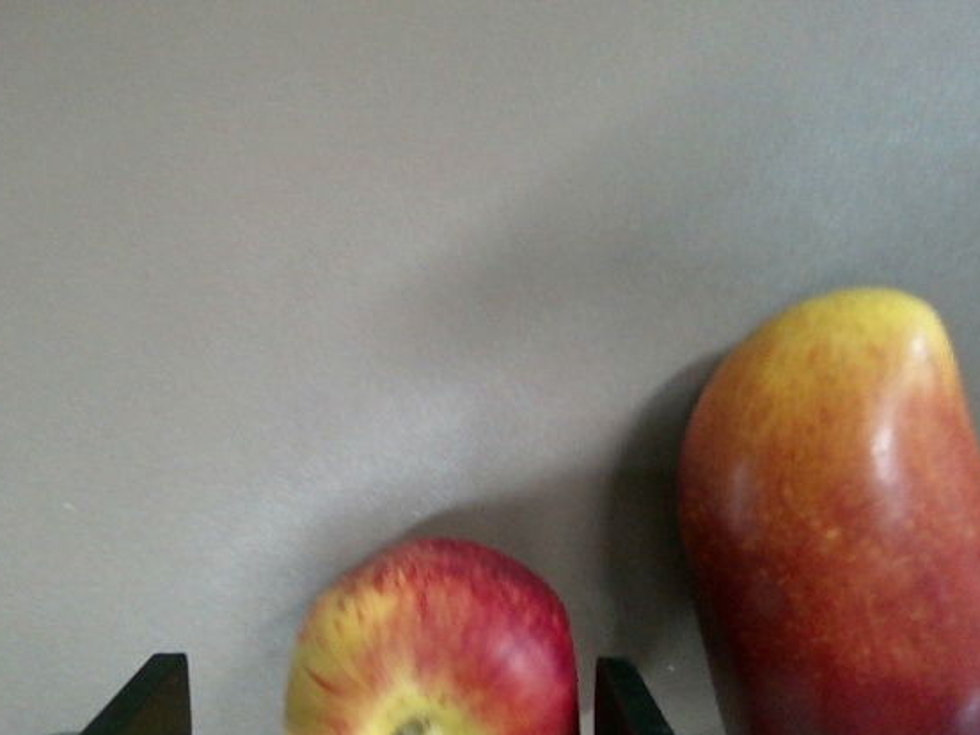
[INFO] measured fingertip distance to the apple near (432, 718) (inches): 1.1
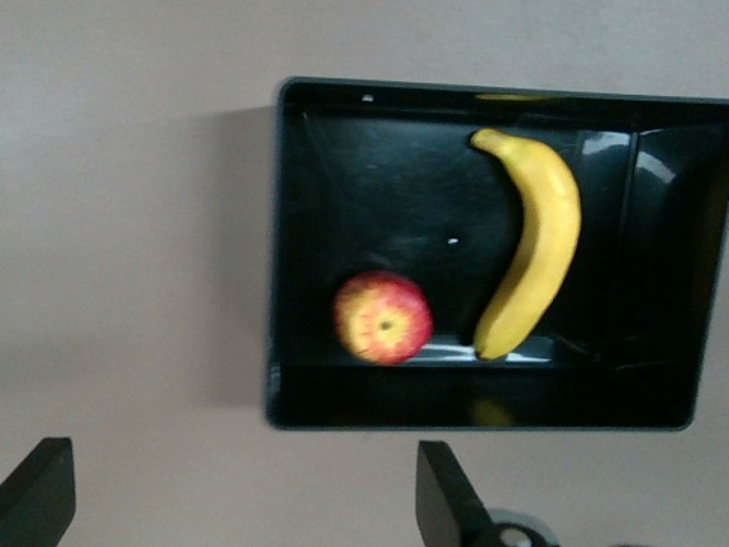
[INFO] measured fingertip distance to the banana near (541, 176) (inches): 15.0
